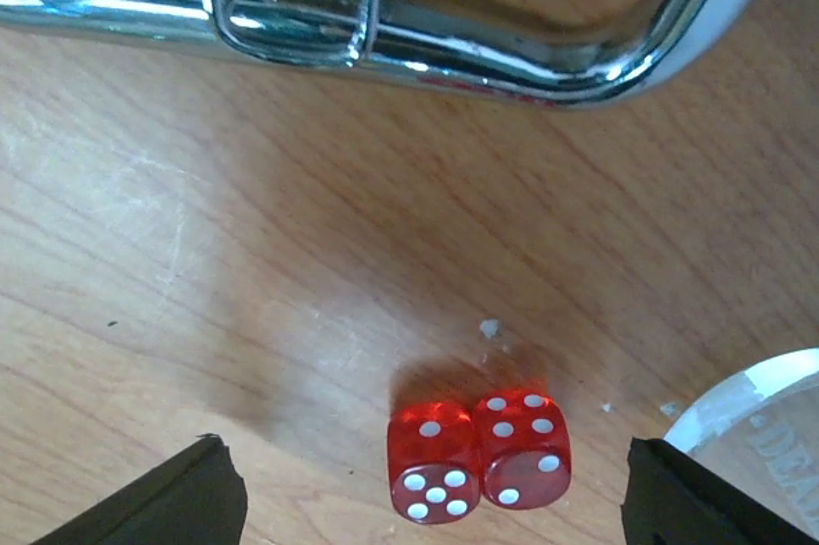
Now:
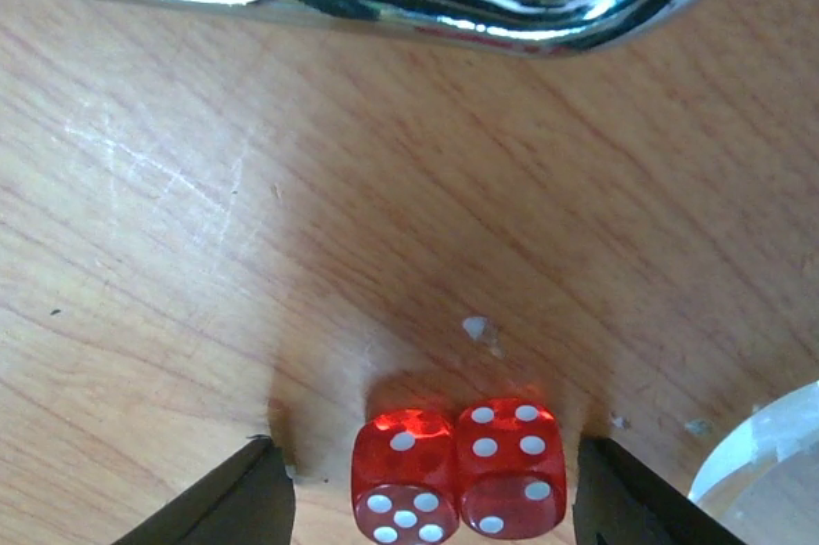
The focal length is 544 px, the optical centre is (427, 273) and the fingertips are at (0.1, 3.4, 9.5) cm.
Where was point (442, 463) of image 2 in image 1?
[466, 445]
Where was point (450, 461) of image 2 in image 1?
[473, 443]
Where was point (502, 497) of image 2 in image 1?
[519, 471]
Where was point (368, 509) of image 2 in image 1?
[404, 488]
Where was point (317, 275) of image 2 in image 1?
[356, 287]
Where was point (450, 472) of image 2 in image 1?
[474, 452]
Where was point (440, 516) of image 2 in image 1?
[466, 491]
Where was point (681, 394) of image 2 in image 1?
[657, 382]
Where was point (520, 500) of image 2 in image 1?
[534, 472]
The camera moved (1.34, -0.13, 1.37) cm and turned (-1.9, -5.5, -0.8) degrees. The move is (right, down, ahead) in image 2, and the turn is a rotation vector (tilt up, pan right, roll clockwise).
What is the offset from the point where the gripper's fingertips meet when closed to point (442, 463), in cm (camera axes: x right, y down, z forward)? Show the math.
Match in image 1: (466, 445)
Lens distortion: small
Without the rotation = (466, 445) rotated by (1.9, 5.5, 0.8) degrees = (516, 428)
Disparity in x = 516 − 442 = 74 px
Pixels from centre = 516 − 427 = 89 px
Depth = (focal length × move right − pixels from centre × move ahead) ÷ disparity = (544 × 1.34 − 89 × 1.37) ÷ 74 = (728.96 − 121.93) ÷ 74 = 607.03 ÷ 74 = 8.2 cm
Right of the camera = (x − centre x) × depth ÷ focal length = (442 − 427) × 8.2 ÷ 544 = 0.2 cm
Down from the camera = (y − centre y) × depth ÷ focal length = (463 − 273) × 8.2 ÷ 544 = 2.9 cm
From the fingertips = (right, down, depth) − fingertips = (0.2, 2.9, 8.2) − (0.1, 3.4, 9.5) = (0.1, -0.5, -1.3) cm
Is that point where the fingertips would close? maybe
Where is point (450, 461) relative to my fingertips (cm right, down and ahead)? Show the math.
Match in image 1: (473, 443)
Lens distortion: small
Without the rotation = (473, 443) rotated by (1.9, 5.5, 0.8) degrees = (523, 426)
Disparity in x = 523 − 450 = 73 px
Pixels from centre = 523 − 427 = 96 px
Depth = (focal length × move right − pixels from centre × move ahead) ÷ disparity = (544 × 1.34 − 96 × 1.37) ÷ 73 = (728.96 − 131.52) ÷ 73 = 597.44 ÷ 73 = 8.2 cm
Right of the camera = (x − centre x) × depth ÷ focal length = (450 − 427) × 8.2 ÷ 544 = 0.3 cm
Down from the camera = (y − centre y) × depth ÷ focal length = (461 − 273) × 8.2 ÷ 544 = 2.8 cm
From the fingertips = (right, down, depth) − fingertips = (0.3, 2.8, 8.2) − (0.1, 3.4, 9.5) = (0.2, -0.6, -1.3) cm
Is that point where the fingertips would close? maybe
